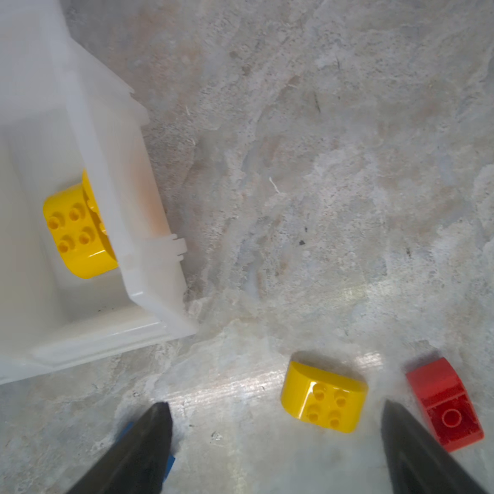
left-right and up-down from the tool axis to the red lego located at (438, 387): Right 12 cm and down 8 cm.
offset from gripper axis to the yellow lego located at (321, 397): Right 3 cm and down 9 cm.
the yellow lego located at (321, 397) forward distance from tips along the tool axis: 8 cm.
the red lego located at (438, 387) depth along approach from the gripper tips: 8 cm.
